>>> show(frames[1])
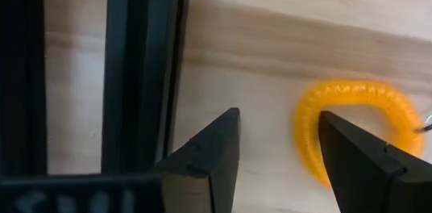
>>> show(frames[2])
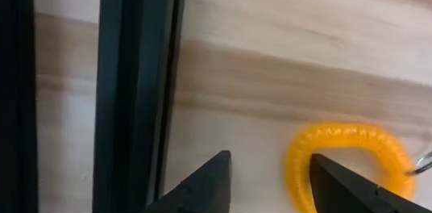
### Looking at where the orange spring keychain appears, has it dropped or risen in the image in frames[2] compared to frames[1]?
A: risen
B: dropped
B

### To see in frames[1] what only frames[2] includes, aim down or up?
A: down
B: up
B

